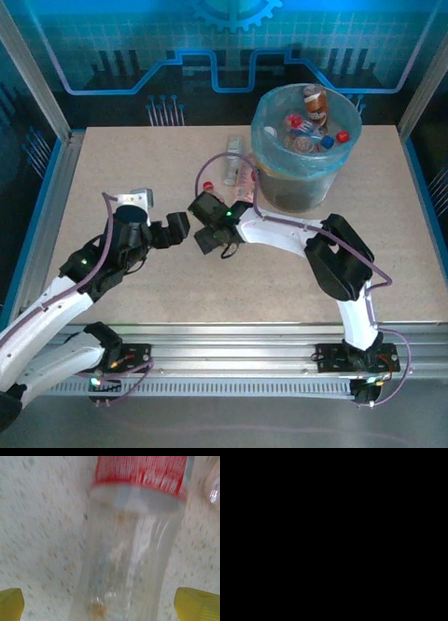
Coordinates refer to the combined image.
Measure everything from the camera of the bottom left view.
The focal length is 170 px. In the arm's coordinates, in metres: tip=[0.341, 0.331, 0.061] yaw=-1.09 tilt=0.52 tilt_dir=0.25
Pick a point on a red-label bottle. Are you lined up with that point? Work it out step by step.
Red-label bottle: pixel (130, 541)
Going straight down, the gripper lands at: (91, 578)
Gap right in the picture ≈ 0.034 m
Gap up in the picture ≈ 0.031 m
Picture right, in the arm's axes = (cos(yaw), sin(yaw)) = (cos(-1.09), sin(-1.09)) = (0.462, -0.887)
Picture up, in the arm's axes = (-sin(yaw), cos(yaw)) = (0.887, 0.462)
Move = gap right × picture right + gap up × picture up = 0.034 × (0.462, -0.887) + 0.031 × (0.887, 0.462) = (0.043, -0.016) m
Goal = tip + move = (0.341, 0.331) + (0.043, -0.016) = (0.384, 0.315) m
Distance to move = √(0.043² + (-0.016)²) = 0.046 m
Lined up (within 0.02 m)? 0.046 ≥ 0.02, so no
